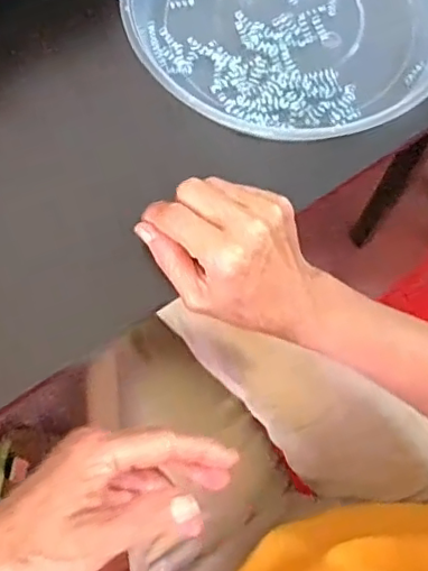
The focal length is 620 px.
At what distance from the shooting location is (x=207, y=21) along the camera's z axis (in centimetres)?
43.4

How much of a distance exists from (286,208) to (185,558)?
0.295 meters

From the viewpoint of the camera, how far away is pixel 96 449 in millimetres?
323

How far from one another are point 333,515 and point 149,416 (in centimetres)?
18.8

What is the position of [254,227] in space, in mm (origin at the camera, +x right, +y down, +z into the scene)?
(23, -34, 346)

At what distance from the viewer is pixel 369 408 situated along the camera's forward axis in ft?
1.470

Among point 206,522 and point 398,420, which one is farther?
point 206,522

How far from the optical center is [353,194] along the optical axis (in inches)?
46.90

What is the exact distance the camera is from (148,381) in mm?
583

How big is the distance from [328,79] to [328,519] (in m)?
0.293

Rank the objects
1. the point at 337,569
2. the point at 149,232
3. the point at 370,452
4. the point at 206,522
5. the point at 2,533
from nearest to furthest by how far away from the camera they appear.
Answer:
1. the point at 2,533
2. the point at 149,232
3. the point at 337,569
4. the point at 370,452
5. the point at 206,522

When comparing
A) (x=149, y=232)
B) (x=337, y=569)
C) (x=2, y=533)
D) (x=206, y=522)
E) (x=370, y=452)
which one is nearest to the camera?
(x=2, y=533)

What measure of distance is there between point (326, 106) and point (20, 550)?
0.311 metres

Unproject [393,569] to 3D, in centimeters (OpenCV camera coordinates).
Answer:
(10.4, 16.0, 40.3)

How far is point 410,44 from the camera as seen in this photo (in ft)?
1.412

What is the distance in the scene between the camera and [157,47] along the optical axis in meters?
0.426

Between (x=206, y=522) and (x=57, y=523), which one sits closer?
(x=57, y=523)

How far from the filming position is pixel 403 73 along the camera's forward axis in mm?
426

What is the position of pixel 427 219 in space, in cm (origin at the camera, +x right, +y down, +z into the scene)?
(41.7, -13.5, 122.7)

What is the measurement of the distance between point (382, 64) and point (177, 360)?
318 millimetres

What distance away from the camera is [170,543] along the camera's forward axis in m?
0.531

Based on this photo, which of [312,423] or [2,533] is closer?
[2,533]

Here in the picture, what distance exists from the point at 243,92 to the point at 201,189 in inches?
3.89
